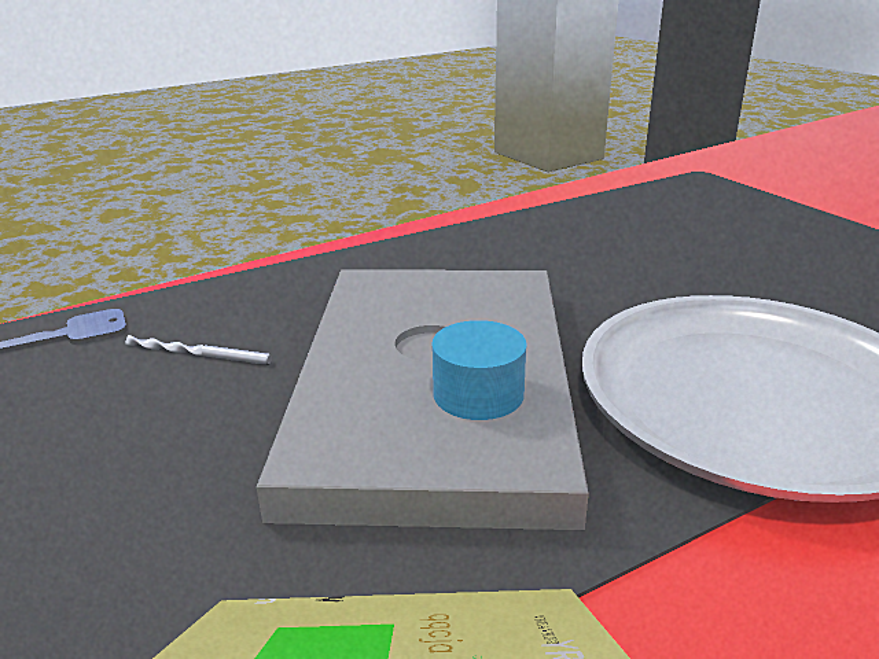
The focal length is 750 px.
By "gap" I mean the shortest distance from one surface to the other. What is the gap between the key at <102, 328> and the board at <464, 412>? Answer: 9.4 cm
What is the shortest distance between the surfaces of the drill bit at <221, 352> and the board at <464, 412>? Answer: 2.0 cm
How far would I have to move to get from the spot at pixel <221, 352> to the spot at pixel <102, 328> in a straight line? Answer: 6.5 cm
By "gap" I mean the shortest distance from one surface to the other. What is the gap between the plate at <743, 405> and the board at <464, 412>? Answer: 0.7 cm
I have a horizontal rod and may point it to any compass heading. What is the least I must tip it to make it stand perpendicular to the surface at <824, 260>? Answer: 90 deg
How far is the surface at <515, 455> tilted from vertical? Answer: 90 deg
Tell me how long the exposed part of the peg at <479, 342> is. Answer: 2.1 cm
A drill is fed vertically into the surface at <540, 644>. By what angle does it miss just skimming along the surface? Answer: 54 deg
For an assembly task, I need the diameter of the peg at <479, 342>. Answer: 3.2 cm
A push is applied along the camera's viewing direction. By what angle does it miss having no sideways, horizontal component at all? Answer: 61 deg
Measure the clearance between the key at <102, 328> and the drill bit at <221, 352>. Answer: 1.0 cm
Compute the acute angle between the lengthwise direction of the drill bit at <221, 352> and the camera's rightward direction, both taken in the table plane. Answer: 15 deg
